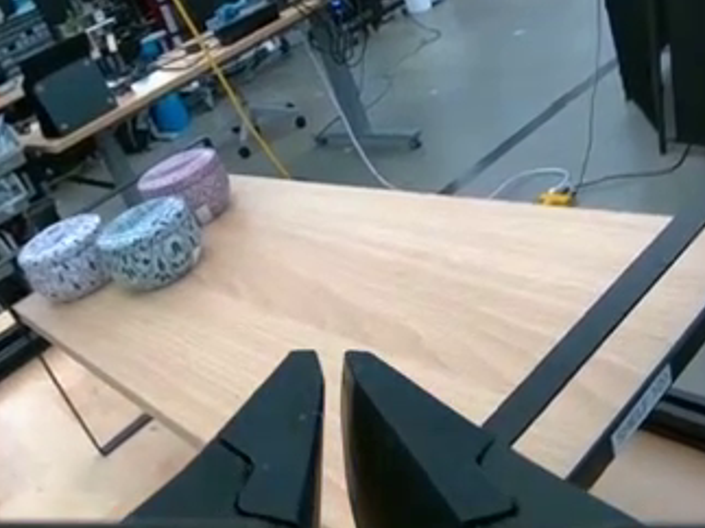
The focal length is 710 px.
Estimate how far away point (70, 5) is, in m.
5.083
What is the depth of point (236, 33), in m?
2.807
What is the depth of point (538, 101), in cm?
301.5
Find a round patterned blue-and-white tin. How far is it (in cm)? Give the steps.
Position in the image: (149, 241)
Opposite edges: (105, 269), (197, 223)
Size in the image = √((197 - 105)² + (269 - 223)²) = 103 px
Actual size ≈ 6.3 cm
Depth = focal length × actual size / size in the image = 710 × 6.3 / 103 = 43.4 cm
